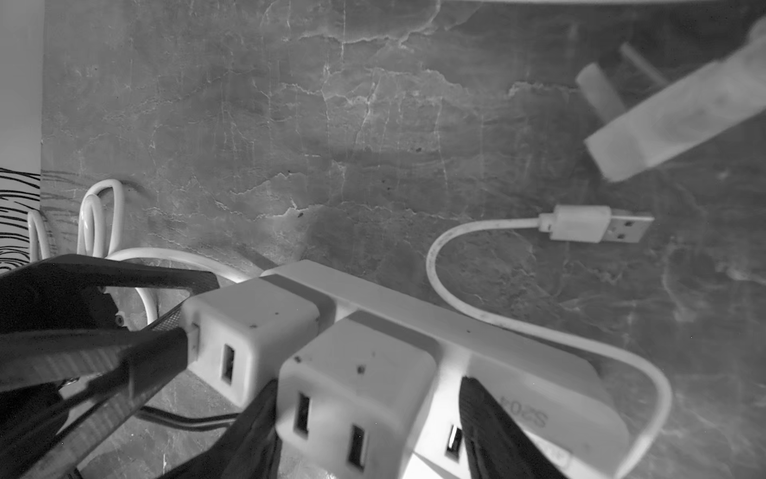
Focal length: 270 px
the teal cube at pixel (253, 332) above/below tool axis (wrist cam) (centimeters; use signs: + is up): +2.1
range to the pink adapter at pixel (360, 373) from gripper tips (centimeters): 2.3
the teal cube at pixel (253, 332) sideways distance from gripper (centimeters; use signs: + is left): +4.2
